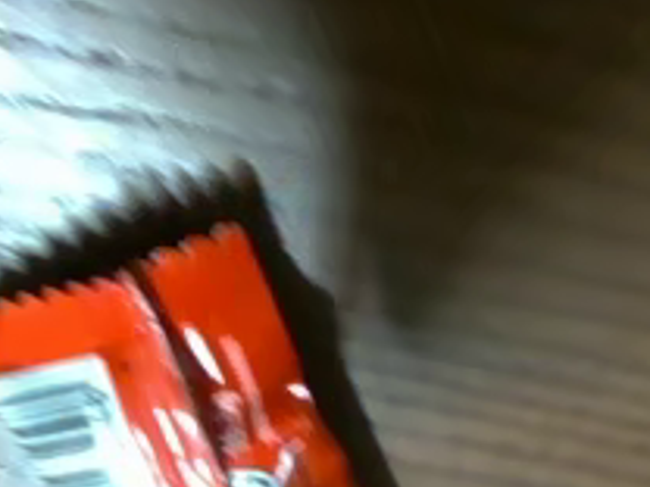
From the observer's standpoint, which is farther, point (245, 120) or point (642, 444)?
point (642, 444)

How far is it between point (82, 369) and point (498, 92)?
0.161ft

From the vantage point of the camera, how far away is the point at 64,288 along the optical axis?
0.337 feet

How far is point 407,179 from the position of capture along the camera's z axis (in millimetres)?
99

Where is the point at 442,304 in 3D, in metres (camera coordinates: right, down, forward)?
(0.012, 0.007, 0.107)

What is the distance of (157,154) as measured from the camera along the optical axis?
0.10 metres

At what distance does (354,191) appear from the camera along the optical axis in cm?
9.9

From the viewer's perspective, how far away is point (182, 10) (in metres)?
0.09

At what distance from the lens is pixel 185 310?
0.10 meters

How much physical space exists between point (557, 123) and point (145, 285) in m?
0.04

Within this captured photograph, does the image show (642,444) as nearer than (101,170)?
No

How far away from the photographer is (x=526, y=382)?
113 millimetres

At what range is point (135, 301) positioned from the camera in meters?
0.10

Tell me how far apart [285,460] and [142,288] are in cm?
2.5

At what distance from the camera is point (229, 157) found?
0.319ft

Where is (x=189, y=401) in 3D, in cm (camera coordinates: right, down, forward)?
(-1.4, 1.6, 10.4)

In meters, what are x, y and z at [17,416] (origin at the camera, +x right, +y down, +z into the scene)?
(-0.032, 0.018, 0.105)
